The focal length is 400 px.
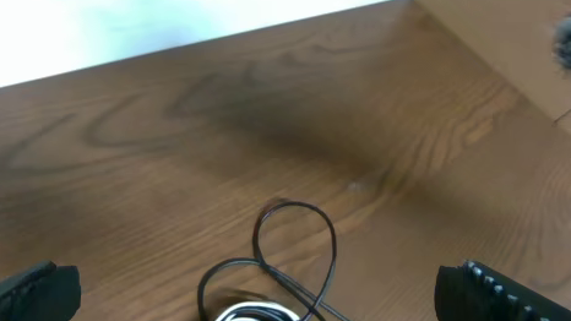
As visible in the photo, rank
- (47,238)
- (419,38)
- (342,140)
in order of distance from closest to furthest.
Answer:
(47,238) < (342,140) < (419,38)

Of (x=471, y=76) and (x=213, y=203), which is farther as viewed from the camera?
(x=471, y=76)

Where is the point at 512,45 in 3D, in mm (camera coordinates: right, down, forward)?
(460, -233, 824)

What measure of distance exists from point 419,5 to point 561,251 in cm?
59.4

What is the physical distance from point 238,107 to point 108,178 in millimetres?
200

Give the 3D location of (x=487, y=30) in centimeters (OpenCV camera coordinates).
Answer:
(42.2, -27.5, 84.8)

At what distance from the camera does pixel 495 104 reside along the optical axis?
0.78 m

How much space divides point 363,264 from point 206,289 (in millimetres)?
186

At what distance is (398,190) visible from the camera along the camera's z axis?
56.0 centimetres

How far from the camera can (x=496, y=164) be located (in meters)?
0.67

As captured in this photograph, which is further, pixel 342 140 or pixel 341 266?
pixel 342 140

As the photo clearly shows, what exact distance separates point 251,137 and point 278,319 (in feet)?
0.76

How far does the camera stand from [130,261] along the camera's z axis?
377 mm

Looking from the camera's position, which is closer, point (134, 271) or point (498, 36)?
point (134, 271)

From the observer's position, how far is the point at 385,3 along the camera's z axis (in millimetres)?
877

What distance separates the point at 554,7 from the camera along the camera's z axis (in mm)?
750

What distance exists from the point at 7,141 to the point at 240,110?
0.28 metres

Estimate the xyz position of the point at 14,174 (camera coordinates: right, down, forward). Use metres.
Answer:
(-0.273, 0.014, 0.382)

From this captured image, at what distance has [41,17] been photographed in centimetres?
39.5

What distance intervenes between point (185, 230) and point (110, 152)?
124mm

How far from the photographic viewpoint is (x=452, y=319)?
0.09 meters

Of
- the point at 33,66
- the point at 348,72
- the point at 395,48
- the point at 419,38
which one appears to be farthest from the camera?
the point at 419,38

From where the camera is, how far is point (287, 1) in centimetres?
64.9
